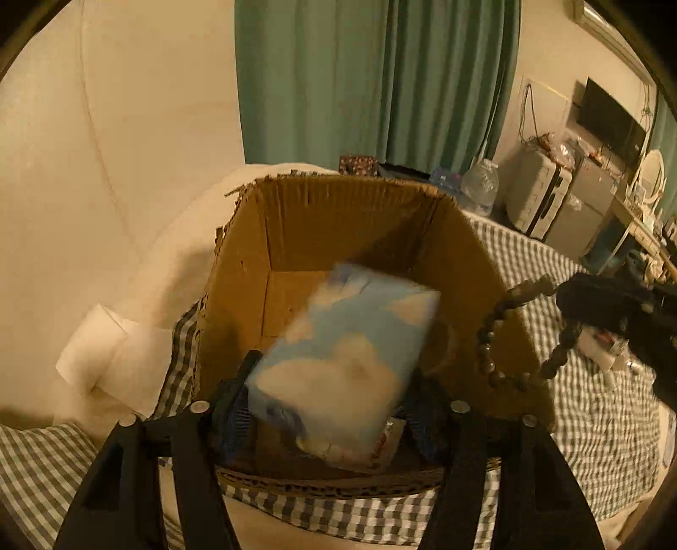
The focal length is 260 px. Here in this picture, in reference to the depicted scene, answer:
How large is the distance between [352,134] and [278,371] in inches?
64.83

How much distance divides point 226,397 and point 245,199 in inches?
7.47

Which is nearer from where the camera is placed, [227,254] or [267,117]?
[227,254]

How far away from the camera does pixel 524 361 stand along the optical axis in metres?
0.147

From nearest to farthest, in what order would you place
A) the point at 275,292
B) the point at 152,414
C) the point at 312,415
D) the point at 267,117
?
the point at 312,415 → the point at 152,414 → the point at 275,292 → the point at 267,117

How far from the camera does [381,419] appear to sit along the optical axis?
0.077 meters

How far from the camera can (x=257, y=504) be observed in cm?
17.6

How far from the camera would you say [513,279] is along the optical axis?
1.191ft

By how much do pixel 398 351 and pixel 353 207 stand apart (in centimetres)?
21.9

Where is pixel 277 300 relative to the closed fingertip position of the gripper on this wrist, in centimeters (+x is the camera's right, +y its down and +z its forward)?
(-6.4, -2.1, 19.3)

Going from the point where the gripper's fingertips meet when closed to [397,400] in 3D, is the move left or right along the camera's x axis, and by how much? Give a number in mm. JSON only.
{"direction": "right", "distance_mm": 24}

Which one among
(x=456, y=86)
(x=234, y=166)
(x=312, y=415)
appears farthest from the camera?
(x=456, y=86)

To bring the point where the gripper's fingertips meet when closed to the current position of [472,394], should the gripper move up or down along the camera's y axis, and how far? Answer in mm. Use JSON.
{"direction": "down", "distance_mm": 64}

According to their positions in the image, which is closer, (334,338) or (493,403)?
(334,338)

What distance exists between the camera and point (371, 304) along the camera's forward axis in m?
0.096

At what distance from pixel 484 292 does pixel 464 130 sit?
1926 mm

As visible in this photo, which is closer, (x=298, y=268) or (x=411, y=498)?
(x=411, y=498)

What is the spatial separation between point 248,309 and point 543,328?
423 millimetres

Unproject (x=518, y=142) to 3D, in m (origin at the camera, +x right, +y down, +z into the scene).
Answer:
(1.372, -1.059, 1.278)

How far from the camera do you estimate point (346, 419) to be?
0.075 m

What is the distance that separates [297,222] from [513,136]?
197.0 cm

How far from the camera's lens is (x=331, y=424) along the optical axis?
74 millimetres

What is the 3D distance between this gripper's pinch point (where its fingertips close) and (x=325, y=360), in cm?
4.6

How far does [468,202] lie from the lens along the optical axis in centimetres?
135.5

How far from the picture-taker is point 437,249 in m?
0.284

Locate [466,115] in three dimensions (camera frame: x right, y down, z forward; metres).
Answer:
(1.001, -1.258, 1.370)

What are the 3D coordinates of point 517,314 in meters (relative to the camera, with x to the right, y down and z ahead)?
(0.146, 0.020, 0.162)
